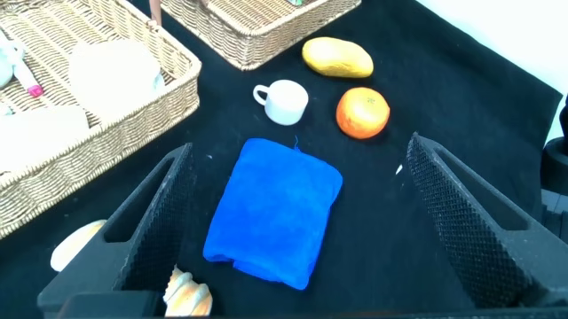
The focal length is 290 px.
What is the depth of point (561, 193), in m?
0.48
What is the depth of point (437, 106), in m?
0.51
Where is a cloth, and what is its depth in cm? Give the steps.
Location: (276, 213)
Endpoints: (223, 192), (326, 226)
Size in pixels = sqrt((326 - 223)^2 + (226 - 192)^2) = 108 px
Real size ≈ 11.7 cm
Depth = focal length * real size / size in pixels = 290 * 11.7 / 108 = 31.4 cm
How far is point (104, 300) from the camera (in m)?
0.06
